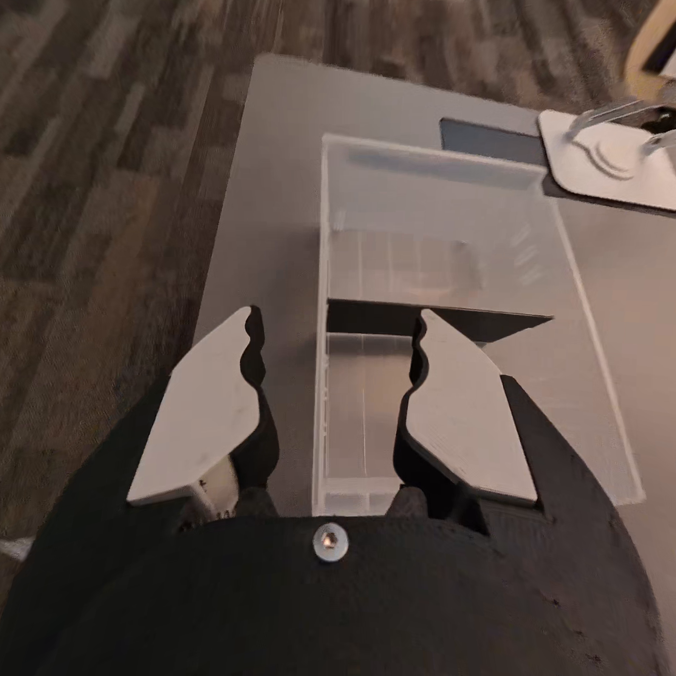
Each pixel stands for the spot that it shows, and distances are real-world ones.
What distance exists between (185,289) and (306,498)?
978mm

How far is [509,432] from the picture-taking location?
0.239ft

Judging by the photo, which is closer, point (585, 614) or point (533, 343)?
point (585, 614)

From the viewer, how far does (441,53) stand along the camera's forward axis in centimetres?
170.9

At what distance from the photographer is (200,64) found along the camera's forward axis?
1.405 m

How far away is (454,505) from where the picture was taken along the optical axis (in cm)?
6.5

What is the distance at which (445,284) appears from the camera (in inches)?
13.66

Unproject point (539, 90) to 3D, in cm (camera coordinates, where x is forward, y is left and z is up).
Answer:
(172.8, -116.8, 144.2)

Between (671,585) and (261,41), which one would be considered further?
(261,41)

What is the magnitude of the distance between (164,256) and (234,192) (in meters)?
0.892

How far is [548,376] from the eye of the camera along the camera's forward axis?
264 mm

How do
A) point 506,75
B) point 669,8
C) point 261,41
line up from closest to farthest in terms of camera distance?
point 669,8
point 261,41
point 506,75

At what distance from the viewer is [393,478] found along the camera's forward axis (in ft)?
0.894

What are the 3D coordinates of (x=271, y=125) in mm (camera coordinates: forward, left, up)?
(381, 85, 271)

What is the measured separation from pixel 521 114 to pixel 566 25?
2.687m

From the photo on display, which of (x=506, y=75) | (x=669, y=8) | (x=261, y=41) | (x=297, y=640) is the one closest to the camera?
(x=297, y=640)

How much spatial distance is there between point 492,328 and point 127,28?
217.2 cm

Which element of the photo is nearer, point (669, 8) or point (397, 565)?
point (397, 565)

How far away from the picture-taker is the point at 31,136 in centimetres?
114.9

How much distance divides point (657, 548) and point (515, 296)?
0.269 m

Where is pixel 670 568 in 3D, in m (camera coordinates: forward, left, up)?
(0.287, -0.308, -0.213)

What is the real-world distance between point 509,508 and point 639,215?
0.592 m

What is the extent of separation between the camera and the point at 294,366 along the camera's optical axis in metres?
0.290
